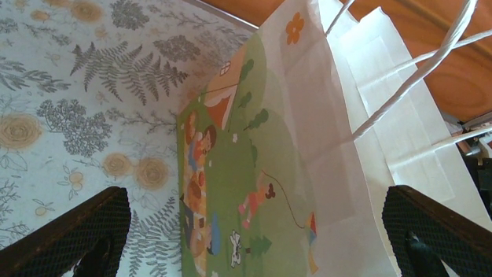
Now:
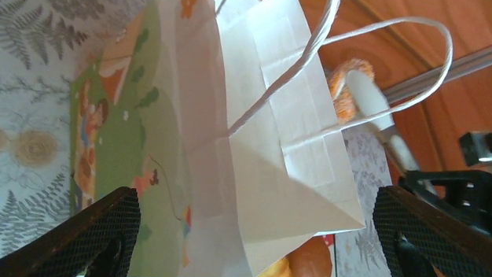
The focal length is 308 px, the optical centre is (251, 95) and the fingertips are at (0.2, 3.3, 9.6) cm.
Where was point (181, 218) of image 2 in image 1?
[305, 226]
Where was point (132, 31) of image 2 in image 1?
[236, 62]
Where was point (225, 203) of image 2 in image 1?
[357, 203]
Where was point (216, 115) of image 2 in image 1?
[336, 123]
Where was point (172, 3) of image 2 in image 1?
[276, 33]
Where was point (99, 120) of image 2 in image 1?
[207, 145]
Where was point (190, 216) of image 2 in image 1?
[315, 222]
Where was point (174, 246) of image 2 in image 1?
[298, 254]
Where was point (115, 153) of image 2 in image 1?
[225, 173]
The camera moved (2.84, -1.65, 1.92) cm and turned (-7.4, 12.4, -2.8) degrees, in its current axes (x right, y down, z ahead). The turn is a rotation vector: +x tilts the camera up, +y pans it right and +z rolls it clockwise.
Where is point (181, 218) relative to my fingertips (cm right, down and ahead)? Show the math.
Match in image 1: (305, 226)
Lens distortion: small
With the camera's turn undone = (305, 226) rotated by (7.4, -12.4, 2.8) degrees = (232, 181)
Shift in x = 232 - 181 = 51 px
Pixels from centre = 232 - 251 = -19 px
Depth = (focal length * move right - pixels from centre * move ahead) / shift = (308 * 2.84 - (-19) * 1.92) / 51 = (874.72 - (-36.48)) / 51 = 911.2 / 51 = 17.9 cm
Right of the camera = (x - centre x) * depth / focal length = (181 - 251) * 17.9 / 308 = -4.1 cm
Down from the camera = (y - centre y) * depth / focal length = (218 - 95) * 17.9 / 308 = 7.1 cm
From the fingertips = (right, down, depth) - fingertips = (-4.1, 7.1, 17.9) - (0.2, 3.3, 9.6) = (-4.3, 3.8, 8.3) cm
Between the fingers? no
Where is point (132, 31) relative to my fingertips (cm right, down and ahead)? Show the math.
Match in image 1: (236, 62)
Lens distortion: small
With the camera's turn undone = (236, 62) rotated by (7.4, -12.4, 2.8) degrees = (169, 16)
Shift in x = 169 - 132 = 37 px
Pixels from centre = 169 - 251 = -82 px
Depth = (focal length * move right - pixels from centre * move ahead) / shift = (308 * 2.84 - (-82) * 1.92) / 37 = (874.72 - (-157.44)) / 37 = 1032.16 / 37 = 27.9 cm
Right of the camera ~ -10.9 cm
Down from the camera ~ -5.8 cm
From the fingertips = (right, down, depth) - fingertips = (-10.9, -5.8, 27.9) - (0.2, 3.3, 9.6) = (-11.1, -9.1, 18.3) cm
Between the fingers? no
